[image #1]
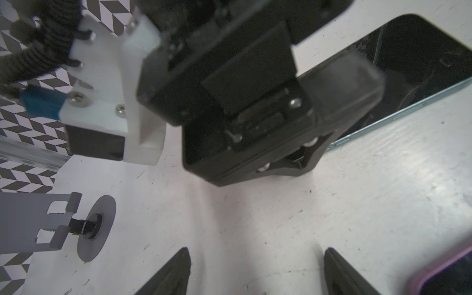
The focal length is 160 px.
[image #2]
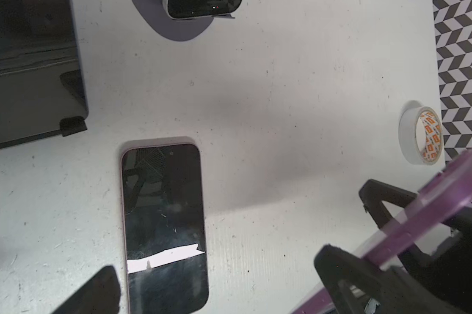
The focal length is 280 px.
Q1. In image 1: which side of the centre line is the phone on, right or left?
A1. right

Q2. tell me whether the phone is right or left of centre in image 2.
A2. left

